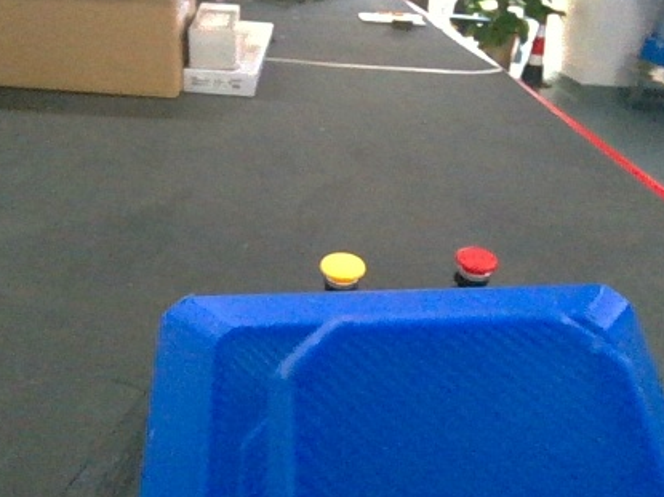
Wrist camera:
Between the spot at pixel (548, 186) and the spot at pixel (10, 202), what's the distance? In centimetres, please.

~74.8 centimetres

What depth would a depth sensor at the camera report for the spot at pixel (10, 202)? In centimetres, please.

~78.2 centimetres

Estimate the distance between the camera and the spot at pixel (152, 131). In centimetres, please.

~103.3 centimetres

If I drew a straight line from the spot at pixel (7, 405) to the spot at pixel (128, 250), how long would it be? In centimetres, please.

~24.4 centimetres

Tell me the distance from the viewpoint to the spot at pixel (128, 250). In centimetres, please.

~70.4 centimetres

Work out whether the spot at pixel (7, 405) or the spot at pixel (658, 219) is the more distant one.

the spot at pixel (658, 219)

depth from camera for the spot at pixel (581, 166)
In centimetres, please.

~106.2 centimetres

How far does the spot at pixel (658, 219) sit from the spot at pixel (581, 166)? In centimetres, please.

~18.5 centimetres

